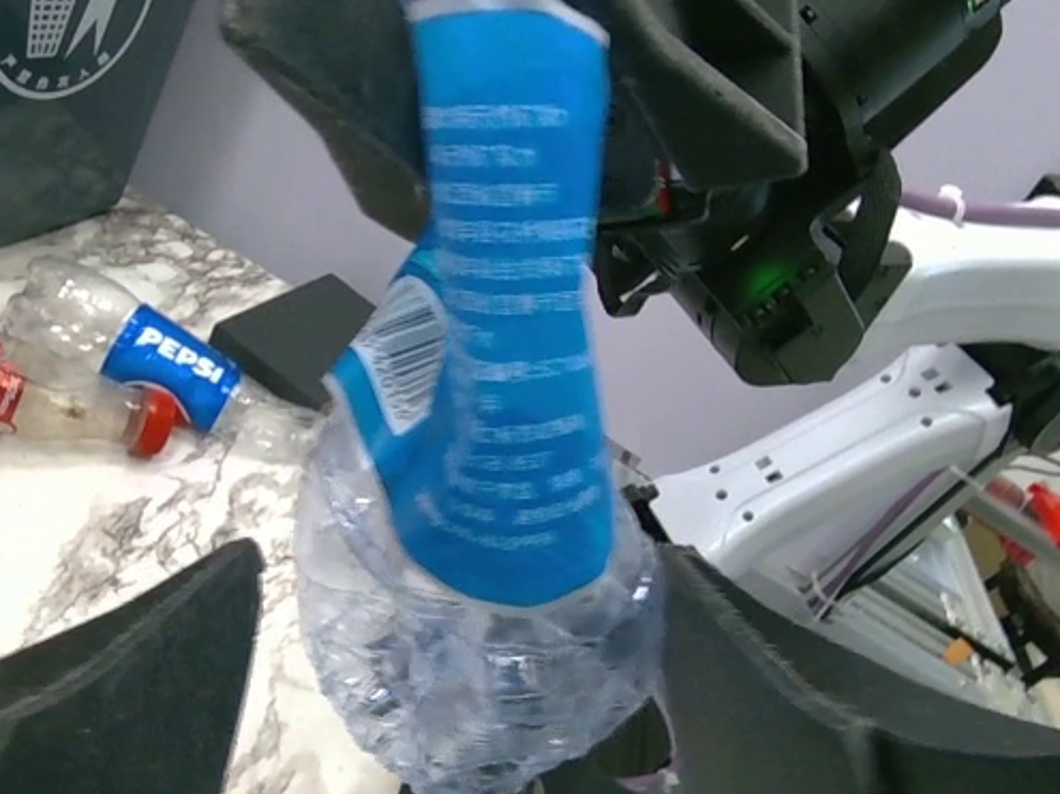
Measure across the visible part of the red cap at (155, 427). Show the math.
True span ≈ 4.1 cm
Endpoints: (149, 457), (164, 392)
Span in the image = sqrt((164 - 149)^2 + (457 - 392)^2) = 67 px
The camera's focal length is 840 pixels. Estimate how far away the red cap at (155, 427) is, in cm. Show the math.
Depth = focal length * true span / span in the image = 840 * 4.1 / 67 = 51.4 cm
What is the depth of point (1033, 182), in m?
0.621
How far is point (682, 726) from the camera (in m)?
0.125
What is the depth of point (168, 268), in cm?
67.1
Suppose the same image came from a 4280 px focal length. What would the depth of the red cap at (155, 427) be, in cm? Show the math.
Depth = focal length * true span / span in the image = 4280 * 4.1 / 67 = 261.9 cm
